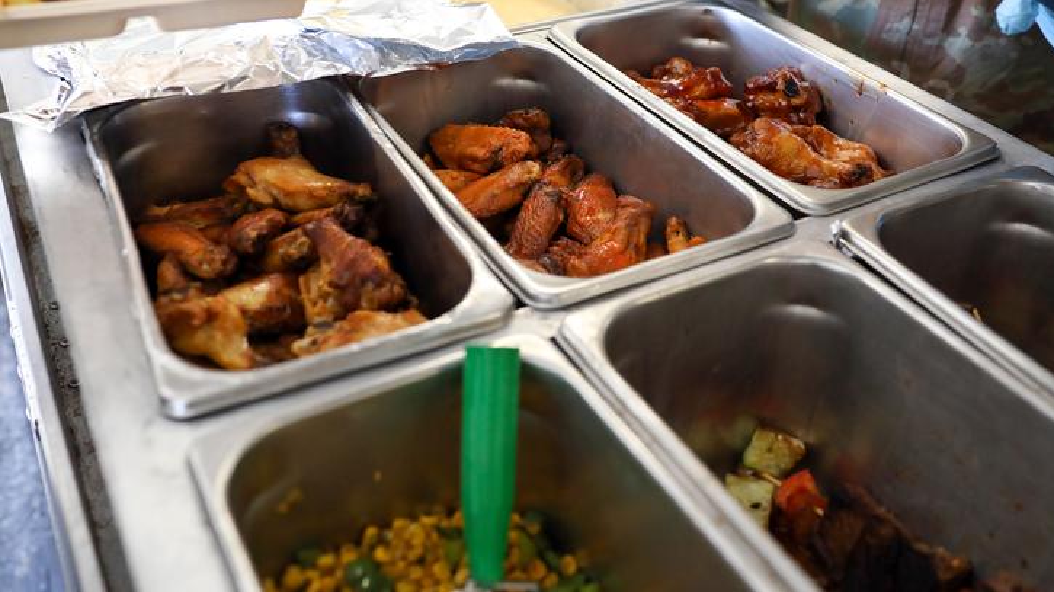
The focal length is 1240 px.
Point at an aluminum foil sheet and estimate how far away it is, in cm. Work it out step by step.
Pixel: (284, 47)
Edge pixels: (5, 117), (489, 8)
Span in pixels = sqrt((489 - 5)**2 + (117 - 8)**2) = 496 px
Physical span ~ 31.1 cm
Depth = focal length * physical span / span in pixels = 1240 * 31.1 / 496 = 77.8 cm
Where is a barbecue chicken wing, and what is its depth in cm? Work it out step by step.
Pixel: (797, 157)
Edge pixels: (737, 133), (871, 181)
Span in pixels = sqrt((871 - 737)**2 + (181 - 133)**2) = 142 px
Physical span ~ 8.9 cm
Depth = focal length * physical span / span in pixels = 1240 * 8.9 / 142 = 77.7 cm
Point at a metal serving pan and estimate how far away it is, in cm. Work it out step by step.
Pixel: (753, 57)
Edge pixels: (557, 26), (993, 157)
Span in pixels = sqrt((993 - 557)**2 + (157 - 26)**2) = 455 px
Physical span ~ 31.3 cm
Depth = focal length * physical span / span in pixels = 1240 * 31.3 / 455 = 85.3 cm
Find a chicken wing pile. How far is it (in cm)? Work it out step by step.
Pixel: (274, 265)
Edge pixels: (157, 265), (390, 265)
Span in pixels = 390 - 157 = 233 px
Physical span ~ 12.6 cm
Depth = focal length * physical span / span in pixels = 1240 * 12.6 / 233 = 67.1 cm
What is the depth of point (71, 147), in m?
0.700
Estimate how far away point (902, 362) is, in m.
0.639
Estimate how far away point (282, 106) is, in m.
0.782
